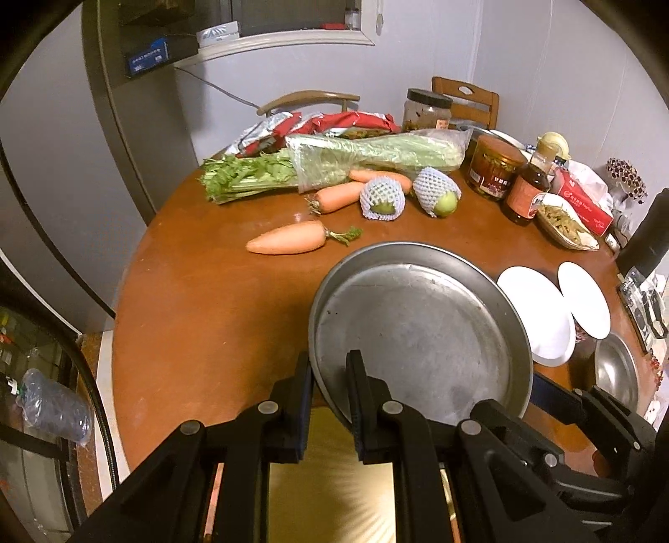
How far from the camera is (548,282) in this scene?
0.203 meters

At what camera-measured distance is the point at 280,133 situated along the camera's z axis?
34.2 centimetres

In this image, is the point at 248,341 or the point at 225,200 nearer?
the point at 248,341

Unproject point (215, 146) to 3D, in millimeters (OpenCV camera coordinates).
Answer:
(-590, -737, 1052)

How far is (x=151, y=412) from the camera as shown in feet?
0.575

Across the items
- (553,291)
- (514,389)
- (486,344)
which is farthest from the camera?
(553,291)

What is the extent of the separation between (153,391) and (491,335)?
28.8cm

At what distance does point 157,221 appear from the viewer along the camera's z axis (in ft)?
1.079

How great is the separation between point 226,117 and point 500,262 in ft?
4.141

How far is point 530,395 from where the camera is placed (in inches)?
4.17

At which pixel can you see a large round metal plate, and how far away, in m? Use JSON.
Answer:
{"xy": [417, 330], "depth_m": 0.150}

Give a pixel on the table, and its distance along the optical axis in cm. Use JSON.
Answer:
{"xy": [200, 318], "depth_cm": 23.6}

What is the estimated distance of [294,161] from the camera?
29.7 centimetres

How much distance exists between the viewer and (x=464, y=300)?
0.164 meters

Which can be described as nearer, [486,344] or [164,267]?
[486,344]

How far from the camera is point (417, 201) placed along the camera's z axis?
1.159 feet

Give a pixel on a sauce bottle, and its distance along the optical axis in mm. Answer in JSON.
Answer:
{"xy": [529, 188], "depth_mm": 283}

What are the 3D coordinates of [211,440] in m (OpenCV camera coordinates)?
(-0.038, 0.047, 0.065)

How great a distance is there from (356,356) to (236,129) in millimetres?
1310

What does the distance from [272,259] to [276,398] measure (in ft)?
0.700
